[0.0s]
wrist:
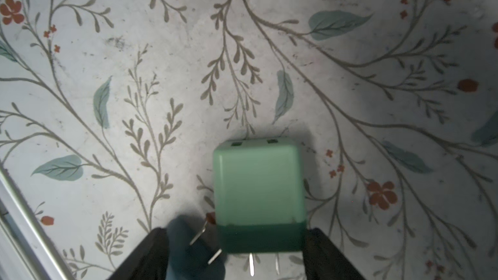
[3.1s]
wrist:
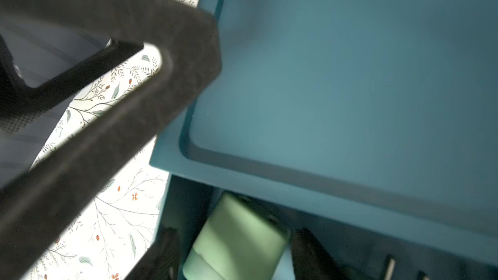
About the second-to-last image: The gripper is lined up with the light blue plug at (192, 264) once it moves 23 millimeters left and 19 millimeters down.
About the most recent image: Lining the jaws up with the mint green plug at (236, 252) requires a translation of 2 millimeters left and 12 millimeters down.
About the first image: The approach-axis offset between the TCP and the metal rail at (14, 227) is 28 millimeters.
